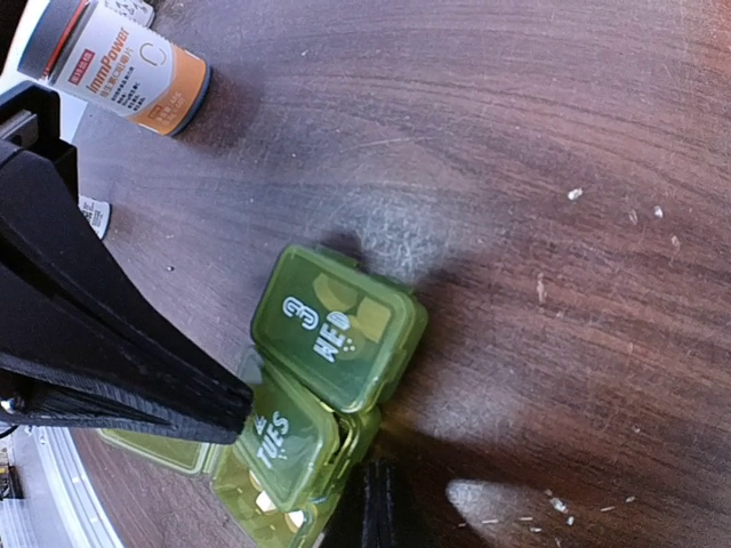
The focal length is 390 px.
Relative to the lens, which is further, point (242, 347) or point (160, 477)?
point (160, 477)

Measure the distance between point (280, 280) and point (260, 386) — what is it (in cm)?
2.7

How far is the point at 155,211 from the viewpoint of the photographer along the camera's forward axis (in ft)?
0.658

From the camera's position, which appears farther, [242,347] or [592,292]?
[242,347]

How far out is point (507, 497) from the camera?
0.080 meters

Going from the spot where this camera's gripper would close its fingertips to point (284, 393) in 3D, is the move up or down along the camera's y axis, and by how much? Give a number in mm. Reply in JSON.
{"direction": "up", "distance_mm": 26}

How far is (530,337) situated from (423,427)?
3.6 cm

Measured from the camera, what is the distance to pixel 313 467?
7.6 cm

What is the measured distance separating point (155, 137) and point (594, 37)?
0.836 feet

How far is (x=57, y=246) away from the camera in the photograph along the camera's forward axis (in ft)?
0.197

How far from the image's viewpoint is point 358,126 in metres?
0.126

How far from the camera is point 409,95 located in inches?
4.60

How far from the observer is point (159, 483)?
0.158 metres

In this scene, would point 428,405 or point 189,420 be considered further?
point 428,405

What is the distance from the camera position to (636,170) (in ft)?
0.252

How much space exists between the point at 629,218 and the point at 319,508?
0.102 m

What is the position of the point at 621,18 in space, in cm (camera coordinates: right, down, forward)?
(7.5, -7.5, 8.1)

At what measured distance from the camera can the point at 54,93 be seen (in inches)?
3.04

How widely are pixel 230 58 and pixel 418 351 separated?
195mm

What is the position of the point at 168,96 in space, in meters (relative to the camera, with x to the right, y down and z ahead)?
(-0.112, -0.096, 0.178)

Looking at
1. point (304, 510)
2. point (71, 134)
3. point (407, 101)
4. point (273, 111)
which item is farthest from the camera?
point (71, 134)

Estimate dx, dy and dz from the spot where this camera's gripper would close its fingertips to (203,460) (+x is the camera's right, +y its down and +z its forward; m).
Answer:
(-0.054, 0.005, 0.012)

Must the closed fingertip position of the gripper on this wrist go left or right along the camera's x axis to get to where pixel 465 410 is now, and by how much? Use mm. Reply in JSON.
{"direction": "right", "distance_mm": 22}

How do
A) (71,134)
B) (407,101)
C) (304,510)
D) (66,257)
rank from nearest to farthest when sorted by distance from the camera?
1. (66,257)
2. (304,510)
3. (407,101)
4. (71,134)

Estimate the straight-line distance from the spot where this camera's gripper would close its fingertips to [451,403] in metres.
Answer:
0.028

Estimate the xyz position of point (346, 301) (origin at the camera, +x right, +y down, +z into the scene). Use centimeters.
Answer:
(-0.5, 0.7, 8.2)

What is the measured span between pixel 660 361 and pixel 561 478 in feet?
0.116
